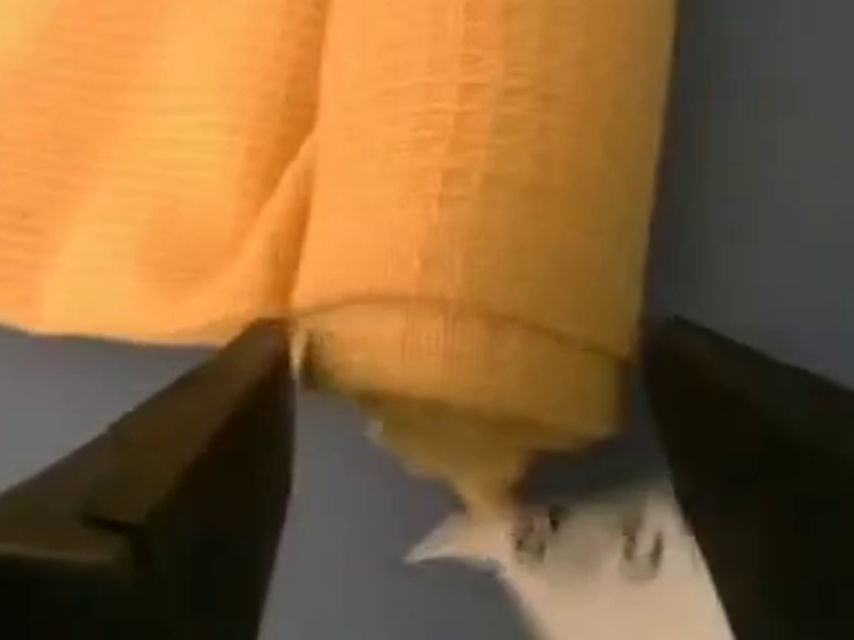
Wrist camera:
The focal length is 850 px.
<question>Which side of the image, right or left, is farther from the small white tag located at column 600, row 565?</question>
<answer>Left.</answer>
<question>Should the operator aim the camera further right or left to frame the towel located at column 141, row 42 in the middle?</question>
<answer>Left.</answer>
